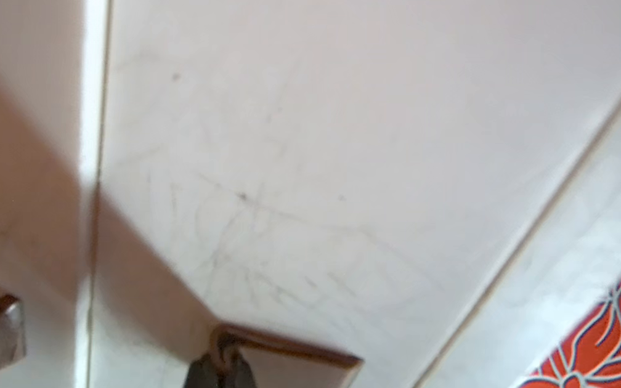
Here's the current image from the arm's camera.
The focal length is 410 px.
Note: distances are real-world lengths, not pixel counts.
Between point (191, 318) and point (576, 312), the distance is 7.4 centimeters.
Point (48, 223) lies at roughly 7.3 centimeters from the camera.
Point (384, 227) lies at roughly 7.8 centimeters from the camera.
